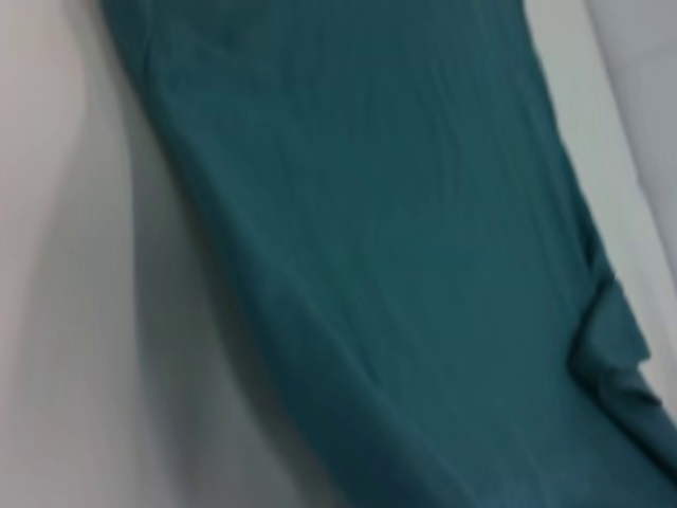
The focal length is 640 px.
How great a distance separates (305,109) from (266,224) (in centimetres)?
7.9

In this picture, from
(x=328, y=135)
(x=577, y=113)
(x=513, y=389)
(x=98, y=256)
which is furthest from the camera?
(x=577, y=113)

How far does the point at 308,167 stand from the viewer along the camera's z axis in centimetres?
30.2

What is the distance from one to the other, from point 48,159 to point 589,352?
425mm

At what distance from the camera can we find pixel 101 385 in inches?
7.56

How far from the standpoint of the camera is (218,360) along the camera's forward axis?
22.9cm

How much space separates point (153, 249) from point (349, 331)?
10.2 centimetres

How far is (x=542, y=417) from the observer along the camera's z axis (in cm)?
41.4

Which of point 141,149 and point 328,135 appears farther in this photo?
point 328,135

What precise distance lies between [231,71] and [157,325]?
123 millimetres

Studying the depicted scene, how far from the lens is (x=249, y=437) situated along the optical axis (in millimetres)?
229

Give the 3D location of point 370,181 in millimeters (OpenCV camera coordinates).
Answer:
(21, -41, 341)

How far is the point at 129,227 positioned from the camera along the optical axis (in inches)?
8.56

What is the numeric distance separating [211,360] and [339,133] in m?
0.152

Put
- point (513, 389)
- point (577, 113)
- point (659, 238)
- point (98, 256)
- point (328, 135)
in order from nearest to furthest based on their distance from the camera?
point (98, 256)
point (328, 135)
point (513, 389)
point (577, 113)
point (659, 238)

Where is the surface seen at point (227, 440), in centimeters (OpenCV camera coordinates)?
(-3.5, 6.2, 22.2)

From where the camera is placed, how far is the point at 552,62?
71.9cm

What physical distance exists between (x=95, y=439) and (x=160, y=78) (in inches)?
5.23

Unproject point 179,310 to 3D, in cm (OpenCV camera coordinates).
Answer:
(-5.2, 1.8, 22.2)

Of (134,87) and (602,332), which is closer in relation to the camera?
(134,87)

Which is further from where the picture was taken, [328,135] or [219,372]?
[328,135]

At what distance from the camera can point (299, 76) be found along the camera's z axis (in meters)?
0.320

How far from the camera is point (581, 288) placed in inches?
21.28
